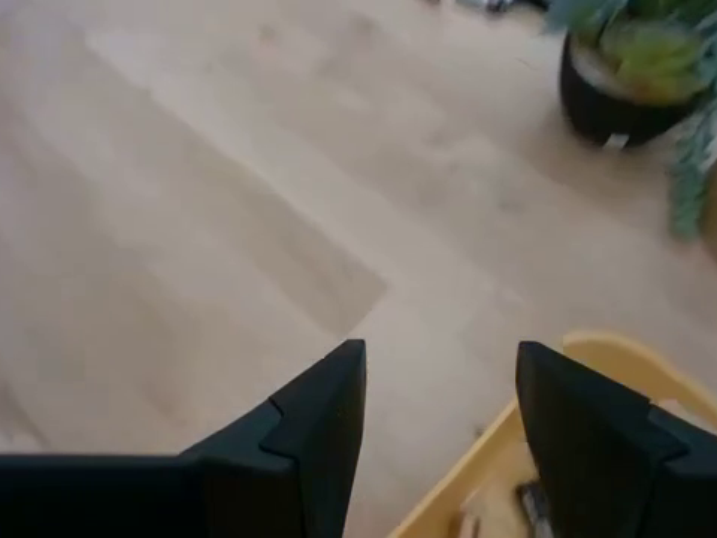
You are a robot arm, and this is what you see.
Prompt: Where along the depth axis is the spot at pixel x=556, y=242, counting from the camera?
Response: Looks like 30.8 centimeters.

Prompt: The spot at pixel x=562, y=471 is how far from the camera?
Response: 8.0 centimeters or so.

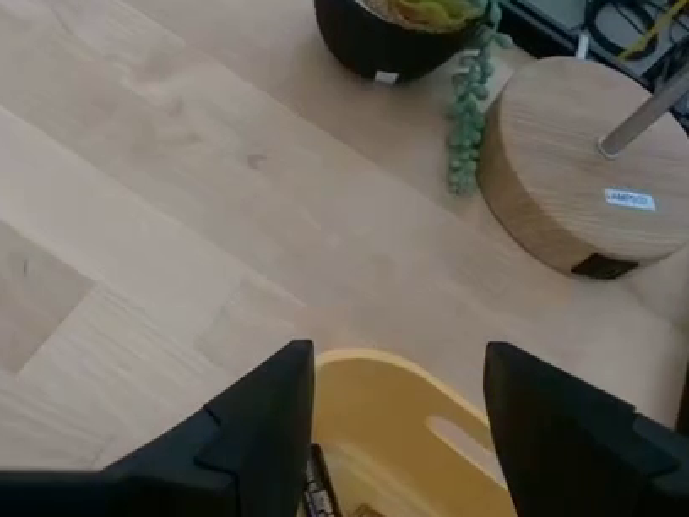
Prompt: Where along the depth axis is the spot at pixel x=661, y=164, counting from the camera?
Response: Looks like 32.1 centimeters.

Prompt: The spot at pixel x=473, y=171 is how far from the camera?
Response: 31.3 centimeters or so.

